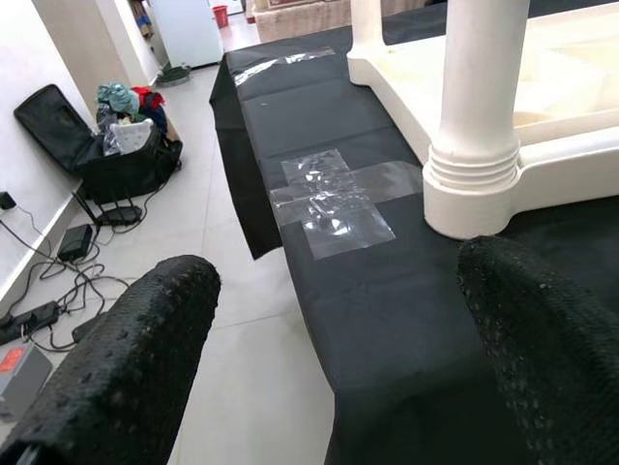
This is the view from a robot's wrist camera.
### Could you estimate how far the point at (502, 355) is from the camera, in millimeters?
About 81mm.

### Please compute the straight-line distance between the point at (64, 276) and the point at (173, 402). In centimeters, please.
Close to 166cm.

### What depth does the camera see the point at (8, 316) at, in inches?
Close to 50in.

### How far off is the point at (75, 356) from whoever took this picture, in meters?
Maybe 0.06m.

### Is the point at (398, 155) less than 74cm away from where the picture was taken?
Yes.

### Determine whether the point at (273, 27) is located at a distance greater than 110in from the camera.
No.

